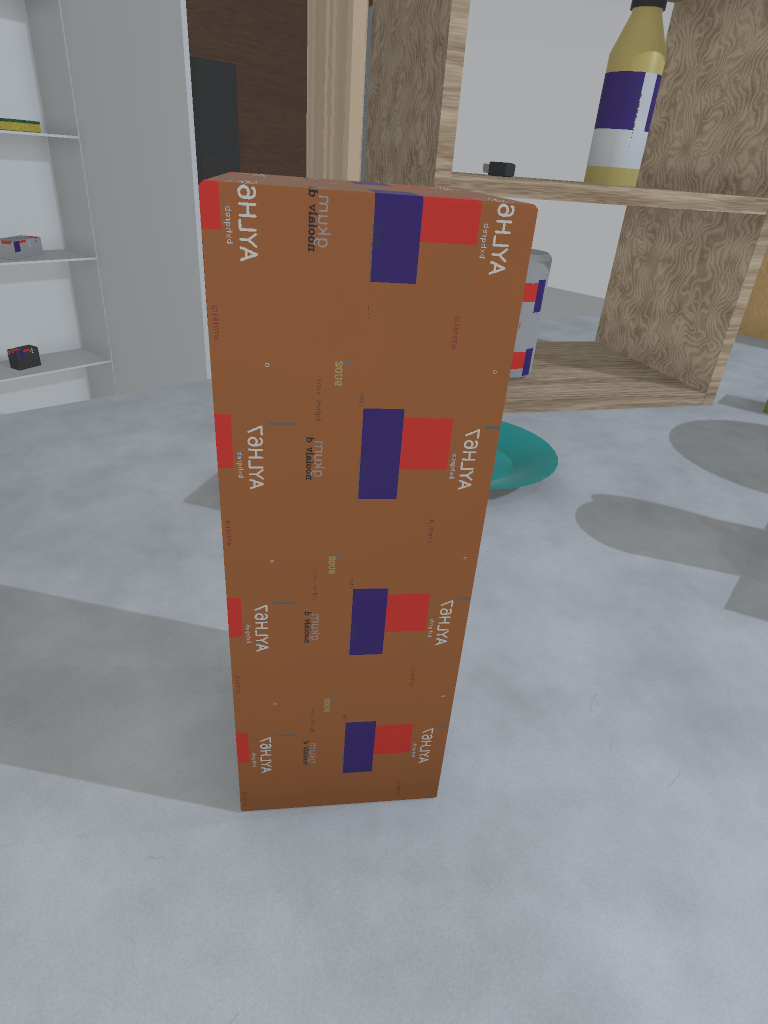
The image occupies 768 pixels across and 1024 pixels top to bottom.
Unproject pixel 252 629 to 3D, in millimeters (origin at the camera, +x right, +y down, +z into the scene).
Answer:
(-38, 34, 179)

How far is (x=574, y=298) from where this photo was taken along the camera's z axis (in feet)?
16.461

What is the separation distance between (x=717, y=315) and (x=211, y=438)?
0.517m

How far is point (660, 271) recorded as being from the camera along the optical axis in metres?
0.705

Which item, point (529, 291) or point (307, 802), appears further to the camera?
point (529, 291)

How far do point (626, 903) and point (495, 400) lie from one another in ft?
0.554

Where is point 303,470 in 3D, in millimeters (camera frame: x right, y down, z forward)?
(-20, -10, 156)

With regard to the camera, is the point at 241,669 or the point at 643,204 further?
the point at 643,204

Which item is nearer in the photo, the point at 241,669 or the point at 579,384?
the point at 241,669

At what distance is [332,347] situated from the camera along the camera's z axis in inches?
5.59

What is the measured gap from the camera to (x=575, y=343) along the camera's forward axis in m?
0.811

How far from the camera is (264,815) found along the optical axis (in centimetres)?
21.9

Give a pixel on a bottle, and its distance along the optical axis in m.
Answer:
(628, 97), 0.565 m

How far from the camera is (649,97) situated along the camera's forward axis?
1.858 feet

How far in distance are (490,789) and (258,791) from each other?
0.086 meters

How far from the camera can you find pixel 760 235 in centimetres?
58.1

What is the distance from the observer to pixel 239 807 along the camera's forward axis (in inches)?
8.68

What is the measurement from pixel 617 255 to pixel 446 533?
0.735m
